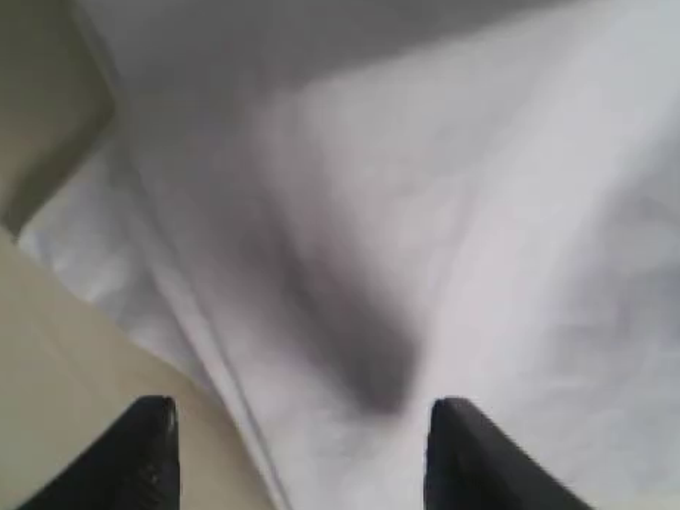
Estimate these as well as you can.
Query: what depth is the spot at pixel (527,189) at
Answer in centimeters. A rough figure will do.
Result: 16 cm
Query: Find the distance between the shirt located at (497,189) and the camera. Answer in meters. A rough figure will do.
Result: 0.15 m
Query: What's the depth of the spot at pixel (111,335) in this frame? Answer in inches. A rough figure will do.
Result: 7 in
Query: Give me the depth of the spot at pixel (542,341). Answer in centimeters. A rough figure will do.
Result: 17 cm
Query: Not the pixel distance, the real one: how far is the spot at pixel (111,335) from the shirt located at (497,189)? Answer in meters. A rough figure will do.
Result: 0.09 m
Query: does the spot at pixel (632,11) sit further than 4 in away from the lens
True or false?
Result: true
